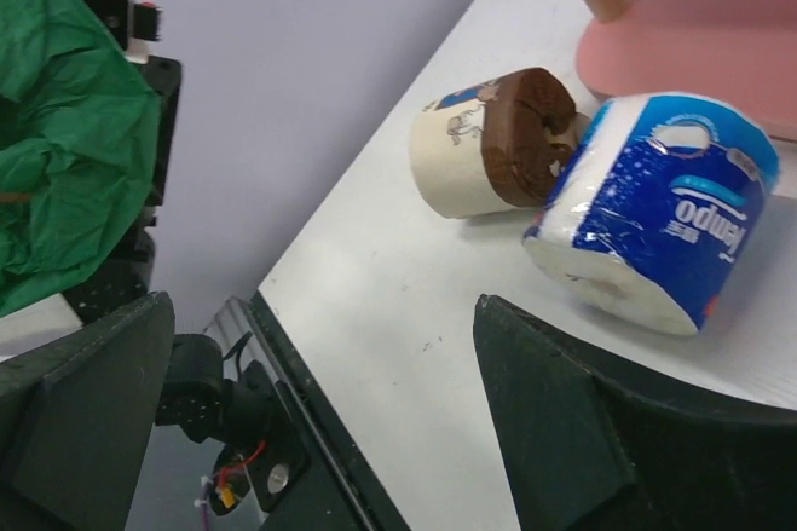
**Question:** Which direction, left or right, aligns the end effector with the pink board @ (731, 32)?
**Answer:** Right

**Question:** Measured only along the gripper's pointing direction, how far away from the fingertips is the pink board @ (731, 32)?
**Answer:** 11.0 inches

